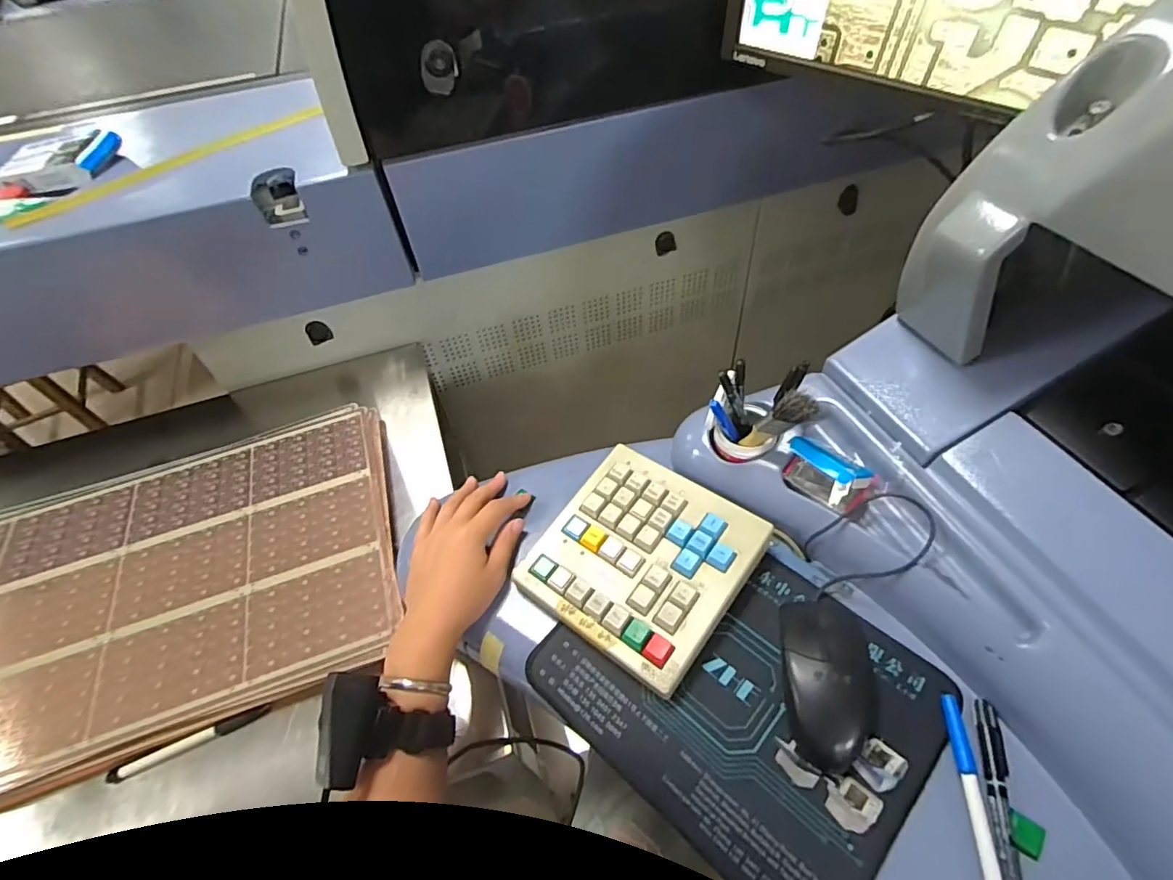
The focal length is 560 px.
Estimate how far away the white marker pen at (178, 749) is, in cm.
52.8
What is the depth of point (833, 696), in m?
0.379
